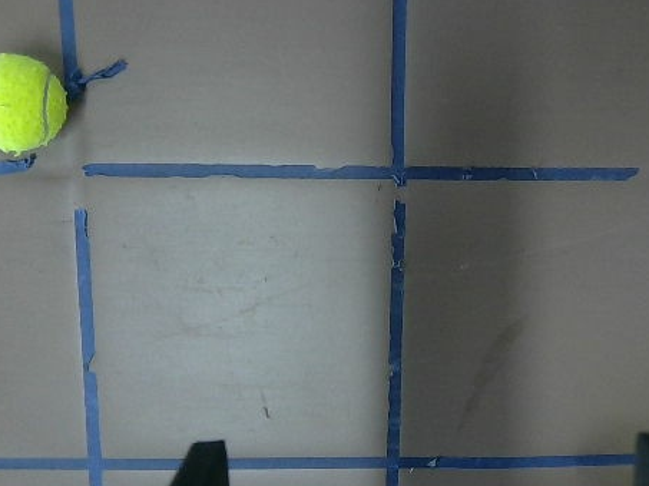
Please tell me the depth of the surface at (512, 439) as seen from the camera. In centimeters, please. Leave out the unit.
54.2
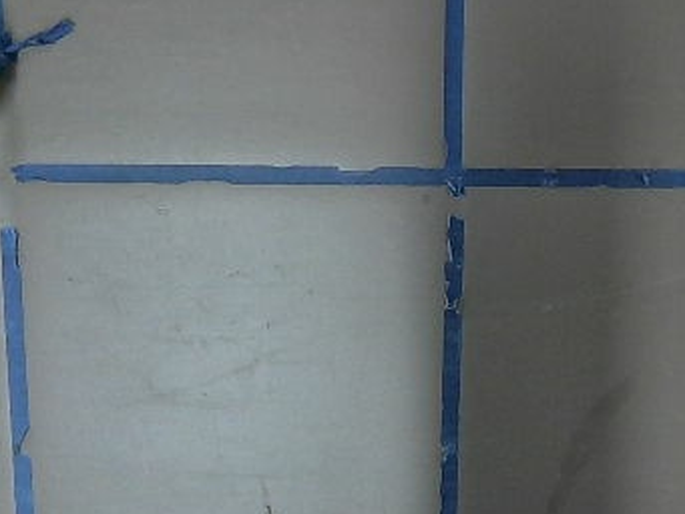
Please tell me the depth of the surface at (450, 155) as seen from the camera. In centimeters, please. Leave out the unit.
49.8
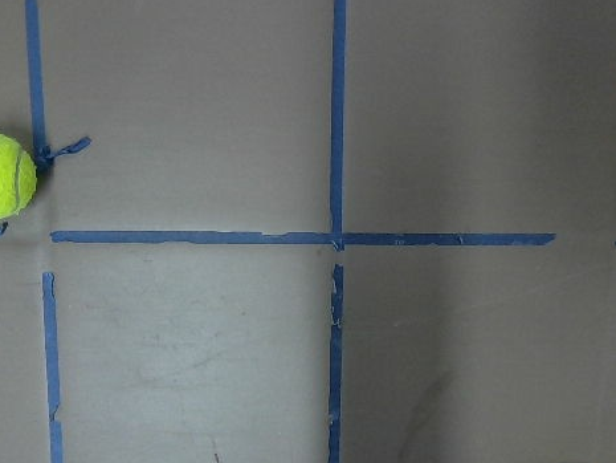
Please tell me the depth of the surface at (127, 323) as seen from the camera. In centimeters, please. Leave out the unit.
51.5
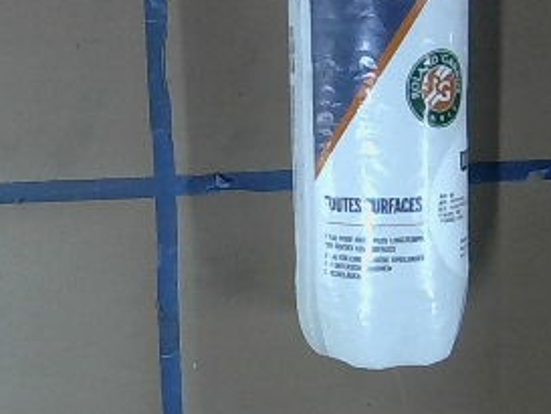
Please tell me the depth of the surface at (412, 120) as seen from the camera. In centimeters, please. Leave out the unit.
37.6
